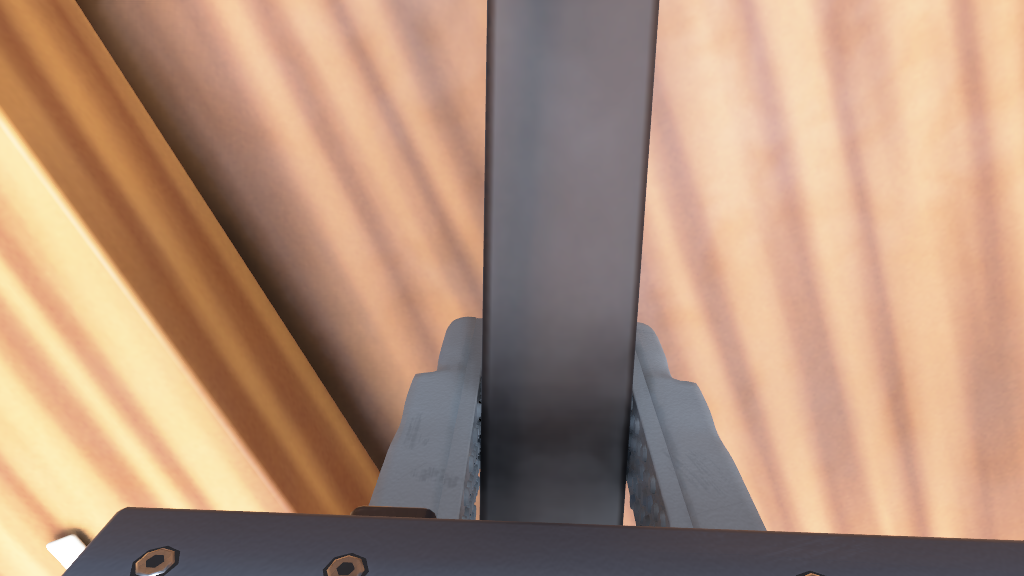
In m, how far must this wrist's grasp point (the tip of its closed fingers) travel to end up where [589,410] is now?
0.041

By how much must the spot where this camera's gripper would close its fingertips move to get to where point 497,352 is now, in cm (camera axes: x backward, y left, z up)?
(4.2, 1.3, 0.5)

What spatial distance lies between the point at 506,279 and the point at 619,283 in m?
0.021

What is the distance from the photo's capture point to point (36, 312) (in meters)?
0.152

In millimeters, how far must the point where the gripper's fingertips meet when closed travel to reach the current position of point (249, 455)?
85

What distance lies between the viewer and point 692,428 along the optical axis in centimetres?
11.5

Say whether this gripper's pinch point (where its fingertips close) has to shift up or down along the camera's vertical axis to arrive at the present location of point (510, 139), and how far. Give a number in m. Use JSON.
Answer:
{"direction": "up", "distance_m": 0.044}

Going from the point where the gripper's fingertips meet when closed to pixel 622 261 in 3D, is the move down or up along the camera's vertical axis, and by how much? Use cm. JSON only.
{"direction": "up", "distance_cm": 2.2}

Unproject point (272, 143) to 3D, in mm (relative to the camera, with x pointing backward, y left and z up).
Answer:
(-205, 79, 48)

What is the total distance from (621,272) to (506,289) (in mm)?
22

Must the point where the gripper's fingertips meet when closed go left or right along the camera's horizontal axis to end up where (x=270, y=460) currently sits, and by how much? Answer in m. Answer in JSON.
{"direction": "left", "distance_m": 0.077}

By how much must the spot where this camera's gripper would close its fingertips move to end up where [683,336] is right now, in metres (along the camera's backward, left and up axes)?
(-0.065, -0.053, -0.001)

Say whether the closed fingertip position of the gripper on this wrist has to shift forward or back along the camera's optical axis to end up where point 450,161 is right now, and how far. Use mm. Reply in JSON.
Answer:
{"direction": "forward", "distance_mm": 43}

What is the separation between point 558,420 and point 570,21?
0.243 ft

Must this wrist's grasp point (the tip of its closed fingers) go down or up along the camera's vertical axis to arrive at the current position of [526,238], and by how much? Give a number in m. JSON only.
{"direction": "up", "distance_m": 0.026}

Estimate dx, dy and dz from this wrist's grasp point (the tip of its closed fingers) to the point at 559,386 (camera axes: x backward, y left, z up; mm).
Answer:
(41, 1, -2)

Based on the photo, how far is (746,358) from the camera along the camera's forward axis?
0.757 ft

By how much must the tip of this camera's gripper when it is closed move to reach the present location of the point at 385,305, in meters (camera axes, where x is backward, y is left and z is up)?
(-0.064, 0.056, 0.011)

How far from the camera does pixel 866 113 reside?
0.195 m

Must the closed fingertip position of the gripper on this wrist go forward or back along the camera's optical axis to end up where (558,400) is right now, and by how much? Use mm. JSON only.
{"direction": "back", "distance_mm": 40}
